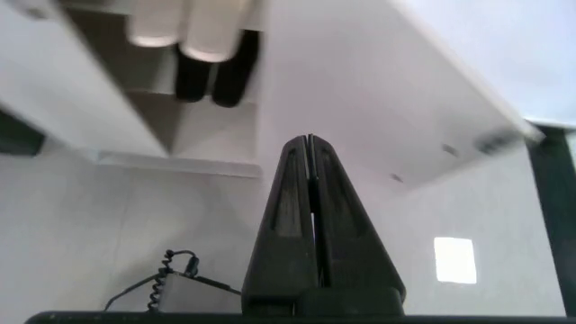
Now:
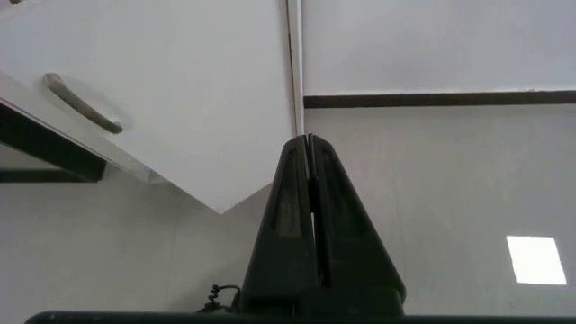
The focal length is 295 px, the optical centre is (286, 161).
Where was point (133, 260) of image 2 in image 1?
[73, 243]
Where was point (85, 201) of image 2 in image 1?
[16, 175]
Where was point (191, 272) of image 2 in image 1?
[139, 259]
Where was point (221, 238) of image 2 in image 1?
[174, 226]
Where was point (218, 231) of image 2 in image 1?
[171, 219]
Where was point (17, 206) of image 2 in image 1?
out of view
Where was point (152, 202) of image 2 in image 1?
[99, 182]
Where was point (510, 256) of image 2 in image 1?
[435, 256]
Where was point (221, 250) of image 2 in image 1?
[173, 238]
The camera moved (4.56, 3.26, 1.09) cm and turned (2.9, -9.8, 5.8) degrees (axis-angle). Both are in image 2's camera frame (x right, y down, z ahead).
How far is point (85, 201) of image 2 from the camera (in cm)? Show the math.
Same point in image 1: (16, 175)
Lens distortion: small
With the camera's turn undone = (16, 175) rotated by (-2.9, 9.8, -5.8) degrees = (99, 209)
Shift in x = 99 - 85 = 14 px
Pixels from centre = 99 - 286 = -187 px
Depth = (focal length * move right - pixels from centre * move ahead) / shift = (295 * 4.56 - (-187) * 1.09) / 14 = (1345.2 - (-203.83)) / 14 = 1549.03 / 14 = 110.6 cm
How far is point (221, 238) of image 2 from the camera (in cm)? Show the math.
Same point in image 1: (174, 226)
Lens distortion: small
With the camera's turn undone = (174, 226) rotated by (-2.9, 9.8, -5.8) degrees = (235, 247)
Shift in x = 235 - 221 = 14 px
Pixels from centre = 235 - 286 = -51 px
Depth = (focal length * move right - pixels from centre * move ahead) / shift = (295 * 4.56 - (-51) * 1.09) / 14 = (1345.2 - (-55.59)) / 14 = 1400.79 / 14 = 100.1 cm
